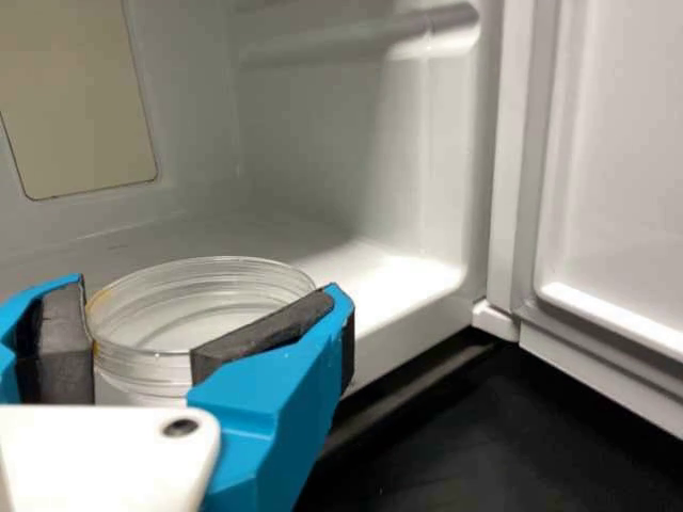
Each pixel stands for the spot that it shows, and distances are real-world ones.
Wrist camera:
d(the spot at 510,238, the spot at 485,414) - 99 millimeters.
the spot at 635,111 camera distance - 179 millimeters.
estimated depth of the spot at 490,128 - 239 millimeters.
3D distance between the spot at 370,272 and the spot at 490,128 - 109 millimeters.
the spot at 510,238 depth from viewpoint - 249 millimeters.
